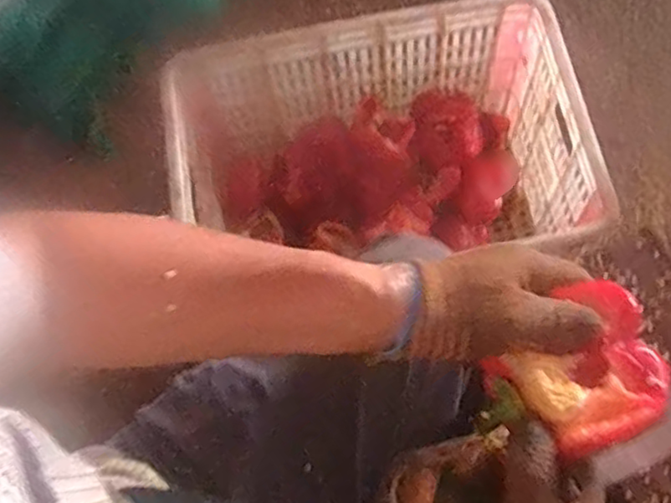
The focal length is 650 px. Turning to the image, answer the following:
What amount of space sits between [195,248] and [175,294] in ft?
0.098

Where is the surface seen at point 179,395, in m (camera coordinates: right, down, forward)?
(-0.131, 0.122, 0.555)

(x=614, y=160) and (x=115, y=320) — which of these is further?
(x=614, y=160)

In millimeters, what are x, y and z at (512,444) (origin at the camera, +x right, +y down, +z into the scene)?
(103, 113, 365)

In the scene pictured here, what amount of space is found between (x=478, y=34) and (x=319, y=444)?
66.7cm

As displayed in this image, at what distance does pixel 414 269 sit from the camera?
1.242ft

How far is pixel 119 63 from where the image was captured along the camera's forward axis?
1.220m

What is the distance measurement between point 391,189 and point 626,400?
2.319 feet

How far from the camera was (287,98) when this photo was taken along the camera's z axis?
102.1 centimetres

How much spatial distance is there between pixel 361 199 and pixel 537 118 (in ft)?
0.982

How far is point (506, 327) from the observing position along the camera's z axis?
36.4 centimetres

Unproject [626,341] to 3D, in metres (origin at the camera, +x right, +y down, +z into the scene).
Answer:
(0.186, 0.058, 0.397)

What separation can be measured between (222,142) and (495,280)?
807 mm

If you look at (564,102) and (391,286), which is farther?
(564,102)

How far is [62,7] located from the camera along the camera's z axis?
115.6 cm

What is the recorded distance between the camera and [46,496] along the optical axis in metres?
0.274

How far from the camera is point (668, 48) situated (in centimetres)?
121.8

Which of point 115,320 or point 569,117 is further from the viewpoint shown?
point 569,117

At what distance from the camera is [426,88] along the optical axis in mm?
1023

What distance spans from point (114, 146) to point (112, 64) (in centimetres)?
14.5

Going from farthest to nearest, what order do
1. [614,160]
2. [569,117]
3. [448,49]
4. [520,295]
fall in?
[614,160] → [448,49] → [569,117] → [520,295]

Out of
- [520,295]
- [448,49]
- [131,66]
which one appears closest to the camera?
[520,295]

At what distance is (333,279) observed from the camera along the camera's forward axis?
37.9 cm
